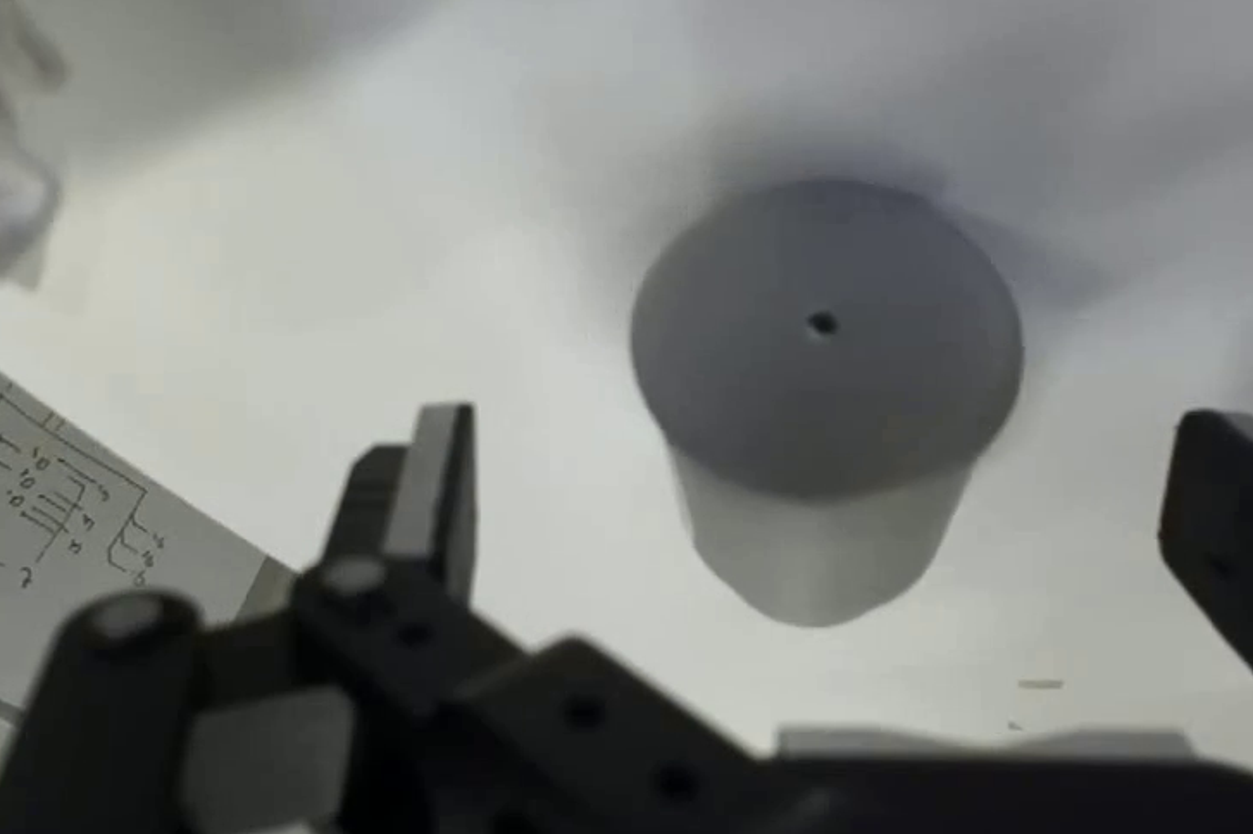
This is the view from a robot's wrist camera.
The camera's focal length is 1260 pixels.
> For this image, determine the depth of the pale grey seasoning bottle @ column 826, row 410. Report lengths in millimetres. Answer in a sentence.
Looking through the camera, the pale grey seasoning bottle @ column 826, row 410 is about 146 mm away.
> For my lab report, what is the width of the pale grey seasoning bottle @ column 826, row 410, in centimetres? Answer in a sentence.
The real width of the pale grey seasoning bottle @ column 826, row 410 is roughly 4.5 cm.
